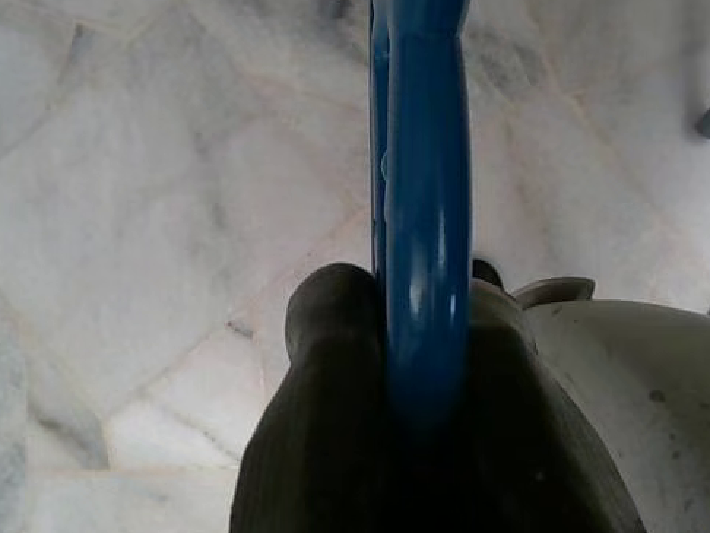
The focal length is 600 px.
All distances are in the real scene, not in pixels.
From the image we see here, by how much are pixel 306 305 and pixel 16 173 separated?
0.732 m

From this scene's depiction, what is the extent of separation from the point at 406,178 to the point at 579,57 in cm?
62.2

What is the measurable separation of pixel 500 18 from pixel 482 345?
2.032 ft

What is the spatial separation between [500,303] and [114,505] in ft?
2.433

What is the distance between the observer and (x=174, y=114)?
0.664 metres

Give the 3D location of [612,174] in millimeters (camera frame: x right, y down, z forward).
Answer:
(265, -94, 608)

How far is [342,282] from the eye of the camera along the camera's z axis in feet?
0.279

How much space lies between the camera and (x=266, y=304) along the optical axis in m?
0.663

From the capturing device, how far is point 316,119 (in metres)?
0.644

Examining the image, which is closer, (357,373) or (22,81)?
(357,373)

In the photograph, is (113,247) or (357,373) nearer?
(357,373)

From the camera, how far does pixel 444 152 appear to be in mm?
62

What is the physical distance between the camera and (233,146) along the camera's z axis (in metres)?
0.657

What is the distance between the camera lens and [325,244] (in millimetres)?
650

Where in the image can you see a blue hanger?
(424,187)

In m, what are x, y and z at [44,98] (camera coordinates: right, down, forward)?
(-0.357, -0.194, 0.684)

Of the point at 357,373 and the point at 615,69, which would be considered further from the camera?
the point at 615,69

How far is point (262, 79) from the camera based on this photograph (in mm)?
649
